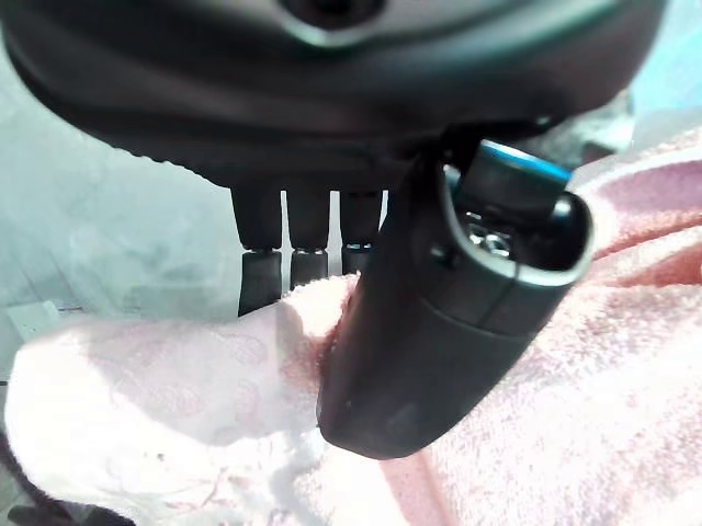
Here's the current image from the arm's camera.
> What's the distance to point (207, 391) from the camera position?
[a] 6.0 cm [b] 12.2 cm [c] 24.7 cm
b
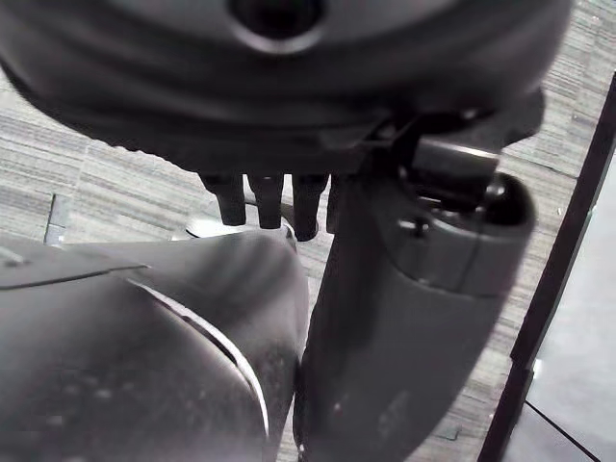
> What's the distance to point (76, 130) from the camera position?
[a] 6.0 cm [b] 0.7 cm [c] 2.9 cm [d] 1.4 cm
a
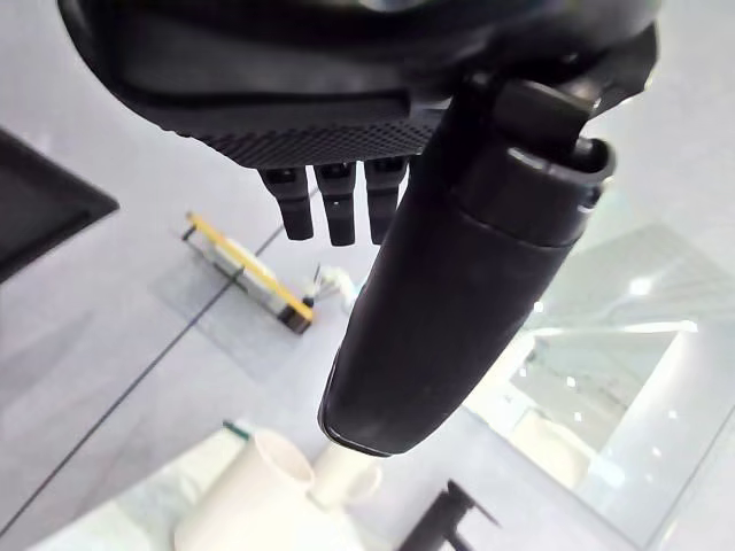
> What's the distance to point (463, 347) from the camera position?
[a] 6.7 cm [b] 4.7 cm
a
